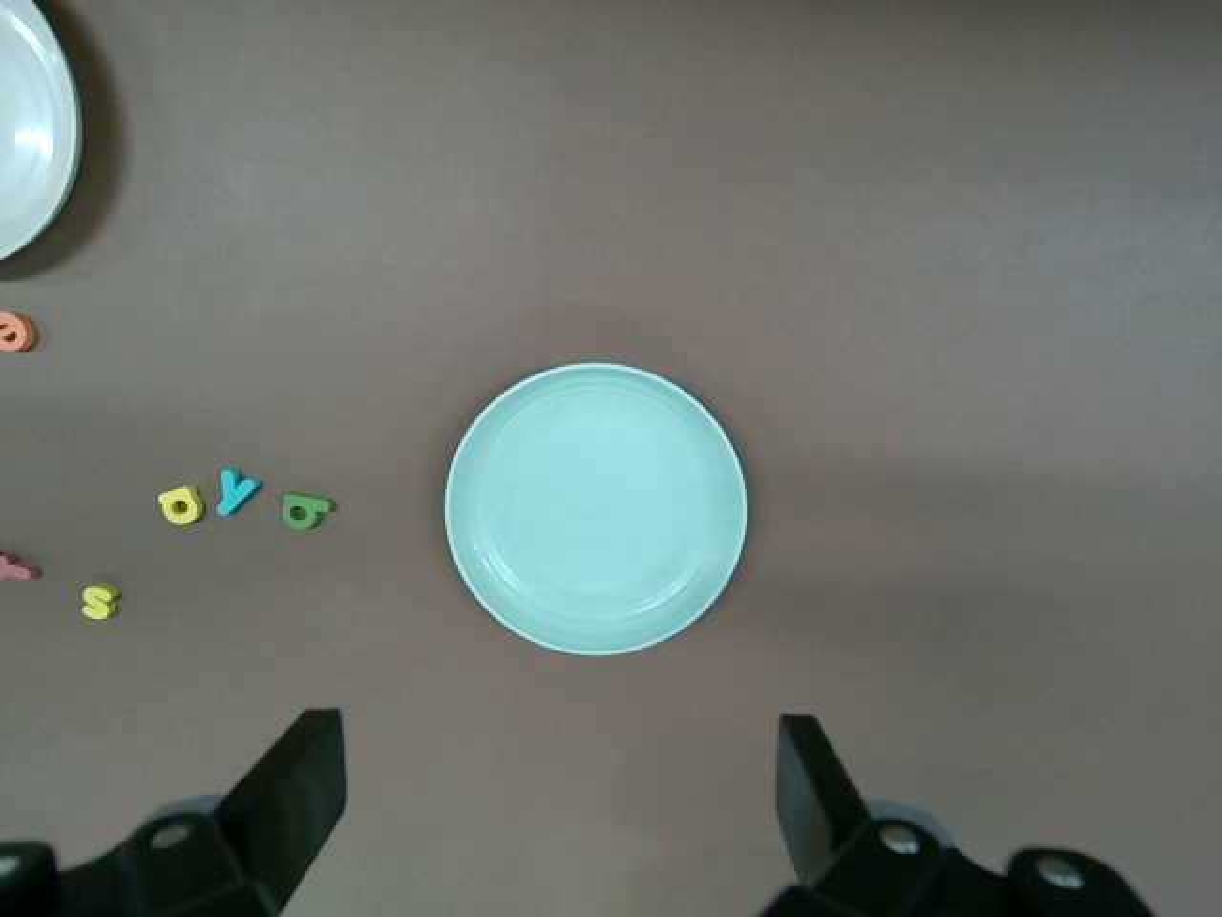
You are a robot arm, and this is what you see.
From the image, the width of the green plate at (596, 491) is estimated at 7.8 inches.
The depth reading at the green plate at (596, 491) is 19.9 inches.
